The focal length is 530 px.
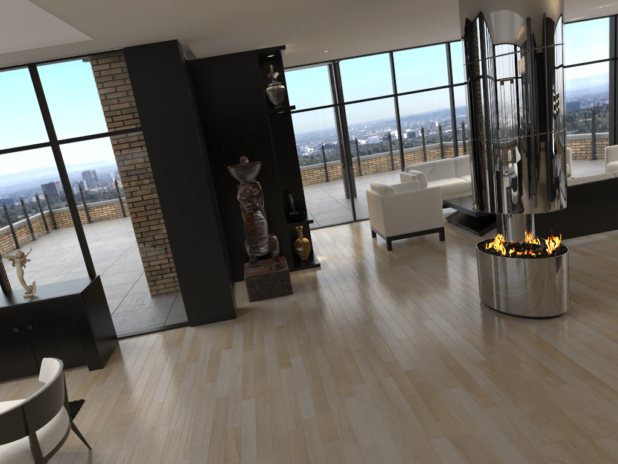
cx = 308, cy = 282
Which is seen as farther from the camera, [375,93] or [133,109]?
[375,93]

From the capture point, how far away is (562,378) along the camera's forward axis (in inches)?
137

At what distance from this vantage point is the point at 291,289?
6086 mm

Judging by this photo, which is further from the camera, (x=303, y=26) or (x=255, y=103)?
(x=255, y=103)

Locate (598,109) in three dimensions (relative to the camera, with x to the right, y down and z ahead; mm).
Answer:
(5199, -3113, 9571)

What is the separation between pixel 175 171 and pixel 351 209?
489 centimetres

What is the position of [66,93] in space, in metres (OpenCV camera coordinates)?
(-2.25, -1.75, 4.95)

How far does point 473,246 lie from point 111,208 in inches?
171

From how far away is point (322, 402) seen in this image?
3670mm

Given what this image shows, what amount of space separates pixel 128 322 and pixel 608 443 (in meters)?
4.48

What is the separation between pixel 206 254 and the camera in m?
5.40

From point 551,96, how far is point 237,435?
3.24 metres

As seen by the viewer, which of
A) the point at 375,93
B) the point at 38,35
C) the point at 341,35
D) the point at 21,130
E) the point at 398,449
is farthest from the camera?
the point at 375,93

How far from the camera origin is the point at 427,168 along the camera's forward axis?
916cm

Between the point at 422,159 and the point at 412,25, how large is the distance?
3.26m

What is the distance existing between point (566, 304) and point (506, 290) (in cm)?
47

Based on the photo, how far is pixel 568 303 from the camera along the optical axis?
438 cm

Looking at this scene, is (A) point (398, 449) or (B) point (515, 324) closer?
(A) point (398, 449)

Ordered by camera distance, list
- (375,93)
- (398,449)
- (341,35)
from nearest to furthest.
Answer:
(398,449)
(341,35)
(375,93)

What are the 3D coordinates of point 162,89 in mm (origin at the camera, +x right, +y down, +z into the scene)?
(-1356, -1790, 4935)

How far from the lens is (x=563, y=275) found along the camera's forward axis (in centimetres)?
426

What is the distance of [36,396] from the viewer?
2906 millimetres

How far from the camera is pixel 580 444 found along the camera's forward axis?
2.82 m
